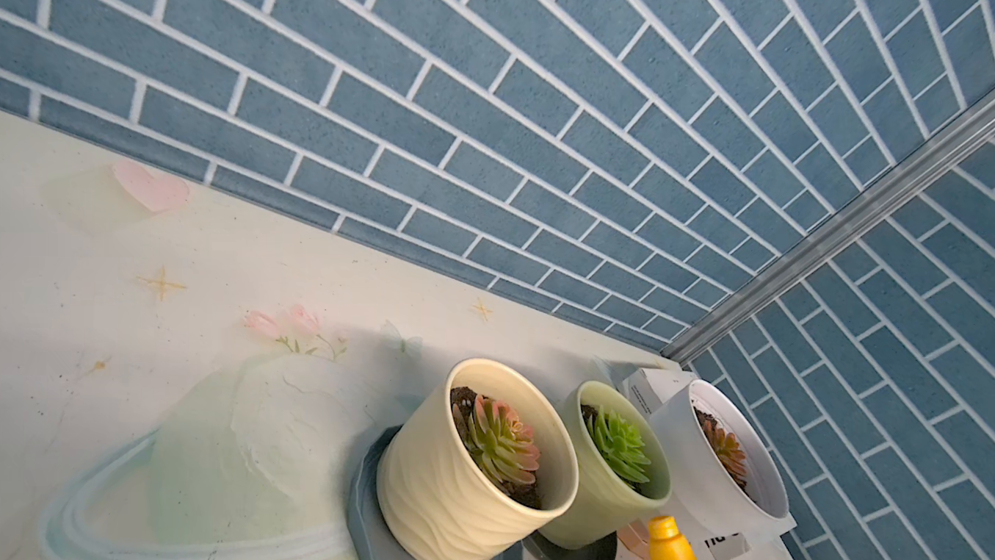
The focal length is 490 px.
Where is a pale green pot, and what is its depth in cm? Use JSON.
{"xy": [605, 505], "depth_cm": 36.0}
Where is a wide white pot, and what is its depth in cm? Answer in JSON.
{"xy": [453, 520], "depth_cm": 28.3}
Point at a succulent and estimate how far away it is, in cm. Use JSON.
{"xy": [614, 434], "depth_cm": 39.8}
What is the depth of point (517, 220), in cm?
58.8
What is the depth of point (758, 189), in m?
0.650
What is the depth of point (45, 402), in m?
0.261
